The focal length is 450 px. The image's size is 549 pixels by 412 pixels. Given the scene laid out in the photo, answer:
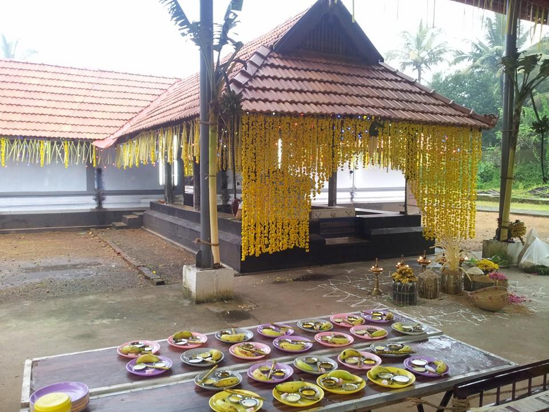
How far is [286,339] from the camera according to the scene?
3.11 meters

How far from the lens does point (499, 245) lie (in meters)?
9.41

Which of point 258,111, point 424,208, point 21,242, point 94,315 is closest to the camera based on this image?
point 94,315

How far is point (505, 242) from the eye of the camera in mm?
9336

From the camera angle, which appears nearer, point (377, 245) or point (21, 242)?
point (377, 245)

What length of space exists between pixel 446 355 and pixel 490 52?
115 feet

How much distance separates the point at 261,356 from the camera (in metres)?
2.85

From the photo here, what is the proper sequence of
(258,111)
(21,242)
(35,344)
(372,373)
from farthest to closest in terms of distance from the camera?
(21,242)
(258,111)
(35,344)
(372,373)

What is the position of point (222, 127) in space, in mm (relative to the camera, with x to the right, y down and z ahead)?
(-956, -1442, 8227)

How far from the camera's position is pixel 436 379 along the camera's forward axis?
2.60m

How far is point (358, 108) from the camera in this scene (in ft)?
27.6

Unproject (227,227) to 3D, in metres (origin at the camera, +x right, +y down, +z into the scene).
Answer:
(-0.96, 0.44, 9.16)

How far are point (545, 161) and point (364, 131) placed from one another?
2531 centimetres

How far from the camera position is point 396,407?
3.77 meters

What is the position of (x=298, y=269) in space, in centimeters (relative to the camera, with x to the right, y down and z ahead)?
(47, 125, 873)

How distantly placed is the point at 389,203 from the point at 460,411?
15.2m

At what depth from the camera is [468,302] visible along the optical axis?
6.71 meters

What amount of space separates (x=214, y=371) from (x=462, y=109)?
30.0 feet

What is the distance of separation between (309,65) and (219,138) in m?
2.58

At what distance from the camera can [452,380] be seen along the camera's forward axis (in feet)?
8.47

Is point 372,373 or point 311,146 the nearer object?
point 372,373

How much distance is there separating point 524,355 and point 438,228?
527 cm

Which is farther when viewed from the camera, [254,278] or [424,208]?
[424,208]
